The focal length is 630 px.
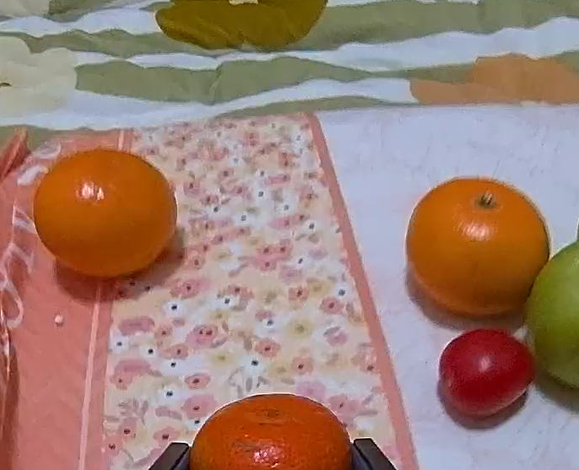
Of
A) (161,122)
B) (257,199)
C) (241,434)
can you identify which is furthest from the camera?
(161,122)

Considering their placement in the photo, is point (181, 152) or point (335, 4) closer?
point (181, 152)

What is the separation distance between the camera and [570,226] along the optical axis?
29.2cm

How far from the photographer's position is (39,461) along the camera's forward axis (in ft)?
0.670

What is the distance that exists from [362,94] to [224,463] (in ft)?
2.137

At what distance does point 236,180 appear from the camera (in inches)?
12.84

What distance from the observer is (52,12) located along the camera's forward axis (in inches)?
42.89

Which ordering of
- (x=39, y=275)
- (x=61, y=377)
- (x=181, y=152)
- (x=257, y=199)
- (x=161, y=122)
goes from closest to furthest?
(x=61, y=377) < (x=39, y=275) < (x=257, y=199) < (x=181, y=152) < (x=161, y=122)

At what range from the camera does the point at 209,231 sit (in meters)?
0.295

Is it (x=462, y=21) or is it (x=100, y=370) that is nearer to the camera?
(x=100, y=370)

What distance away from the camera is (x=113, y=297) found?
10.48 inches

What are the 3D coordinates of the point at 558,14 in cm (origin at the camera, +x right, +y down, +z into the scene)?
(40.1, -34.1, 84.9)

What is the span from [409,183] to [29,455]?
22.0 cm

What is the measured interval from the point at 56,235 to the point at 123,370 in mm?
62

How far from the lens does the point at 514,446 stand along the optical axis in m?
0.204

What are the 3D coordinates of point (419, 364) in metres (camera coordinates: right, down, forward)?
(0.050, 0.049, 0.234)

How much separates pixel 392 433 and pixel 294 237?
0.109 meters

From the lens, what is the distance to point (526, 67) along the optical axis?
2.584 ft

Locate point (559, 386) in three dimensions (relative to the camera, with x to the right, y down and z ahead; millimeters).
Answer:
(104, 56, 222)

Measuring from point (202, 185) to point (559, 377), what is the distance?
0.198m

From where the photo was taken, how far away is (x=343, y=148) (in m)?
0.345

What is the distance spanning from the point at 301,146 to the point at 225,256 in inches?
3.69

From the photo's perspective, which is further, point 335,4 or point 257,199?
point 335,4
